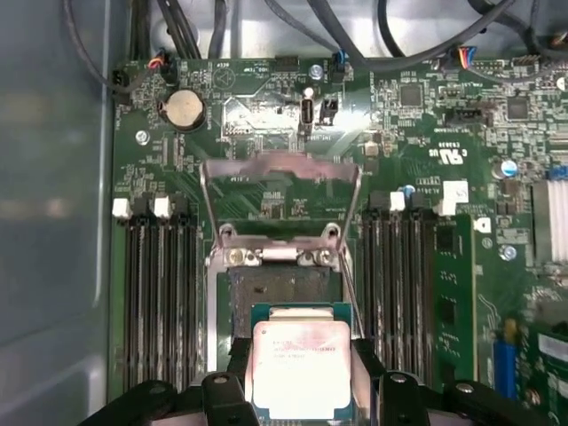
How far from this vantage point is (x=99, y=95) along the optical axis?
18.3 centimetres

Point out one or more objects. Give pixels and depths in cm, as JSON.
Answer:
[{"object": "cpu", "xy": [301, 378], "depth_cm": 15.1}]

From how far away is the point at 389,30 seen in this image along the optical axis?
195 mm

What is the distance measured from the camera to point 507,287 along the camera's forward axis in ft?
0.60

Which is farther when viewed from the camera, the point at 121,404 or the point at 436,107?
the point at 436,107

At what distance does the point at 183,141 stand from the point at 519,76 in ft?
0.61

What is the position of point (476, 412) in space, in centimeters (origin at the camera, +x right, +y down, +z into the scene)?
(5.5, 5.5, 9.9)

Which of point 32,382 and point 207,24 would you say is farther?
point 207,24

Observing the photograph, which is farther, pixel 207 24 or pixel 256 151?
pixel 207 24

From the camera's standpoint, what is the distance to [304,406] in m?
0.15

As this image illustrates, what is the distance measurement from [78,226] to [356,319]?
0.14 m

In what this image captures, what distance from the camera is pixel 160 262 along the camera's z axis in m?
0.18

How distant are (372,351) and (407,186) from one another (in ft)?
0.28

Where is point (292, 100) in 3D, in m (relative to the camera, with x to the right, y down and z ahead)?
(0.006, -0.063, 0.191)

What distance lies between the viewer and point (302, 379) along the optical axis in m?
0.15

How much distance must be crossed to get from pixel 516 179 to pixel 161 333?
0.672 ft

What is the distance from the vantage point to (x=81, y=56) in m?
0.16

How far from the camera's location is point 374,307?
181 mm
